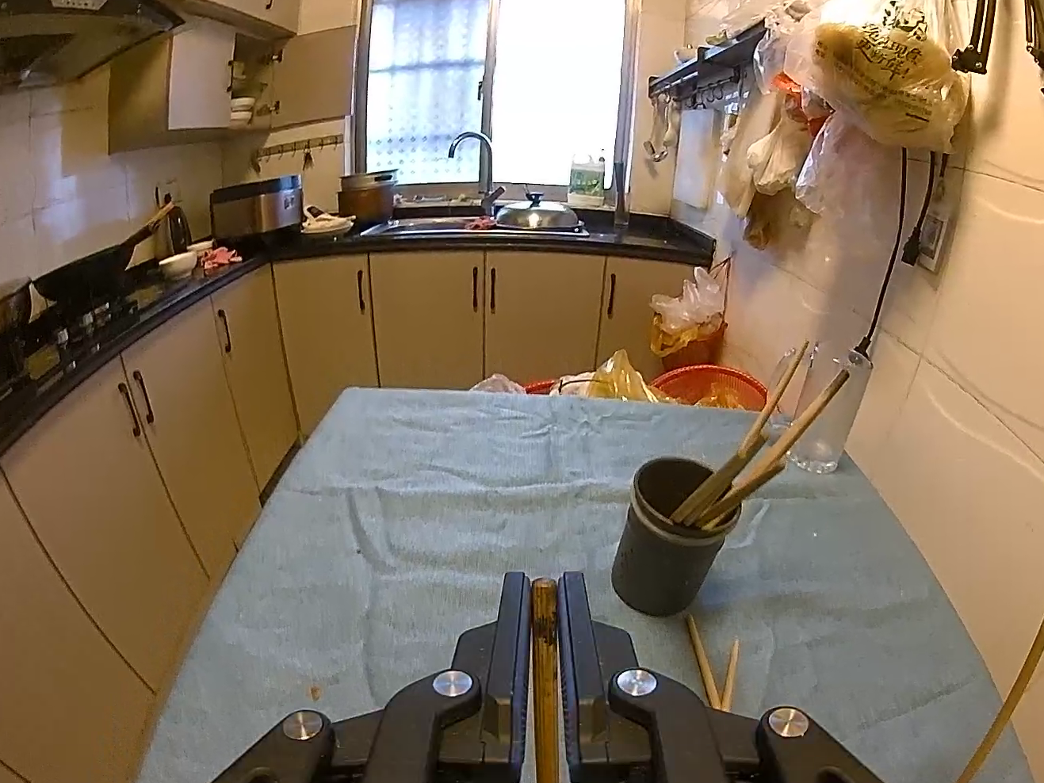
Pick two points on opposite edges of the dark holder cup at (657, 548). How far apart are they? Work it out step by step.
Real size ≈ 12.1 cm
Opposite edges: (627, 603), (704, 466)
Size in the image = √((704 - 627)² + (603 - 466)²) = 157 px
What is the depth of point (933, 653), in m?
0.32
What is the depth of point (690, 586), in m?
0.35
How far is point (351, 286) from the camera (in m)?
1.39
